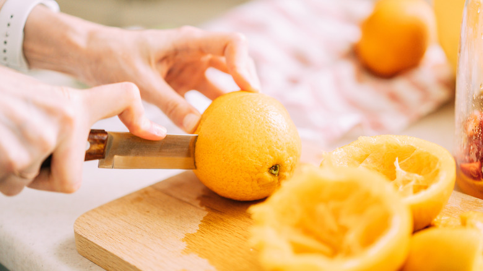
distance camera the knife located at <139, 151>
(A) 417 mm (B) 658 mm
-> (A)
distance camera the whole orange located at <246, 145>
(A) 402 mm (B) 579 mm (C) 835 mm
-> (A)
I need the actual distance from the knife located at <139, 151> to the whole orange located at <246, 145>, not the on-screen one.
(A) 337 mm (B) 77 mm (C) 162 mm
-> (B)
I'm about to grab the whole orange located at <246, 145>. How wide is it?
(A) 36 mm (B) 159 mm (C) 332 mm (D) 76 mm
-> (D)
